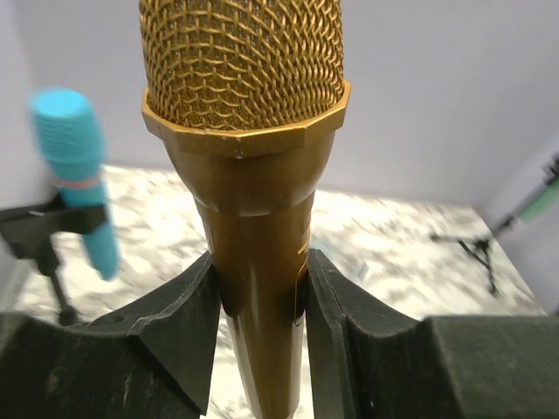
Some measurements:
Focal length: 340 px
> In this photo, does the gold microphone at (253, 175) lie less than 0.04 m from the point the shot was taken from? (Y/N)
N
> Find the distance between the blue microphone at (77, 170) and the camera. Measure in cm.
26.1 cm
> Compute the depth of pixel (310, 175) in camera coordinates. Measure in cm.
8.6 cm
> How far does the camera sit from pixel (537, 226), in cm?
90.8 cm
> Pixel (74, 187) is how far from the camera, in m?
0.275 m
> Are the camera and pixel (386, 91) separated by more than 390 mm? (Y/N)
Y
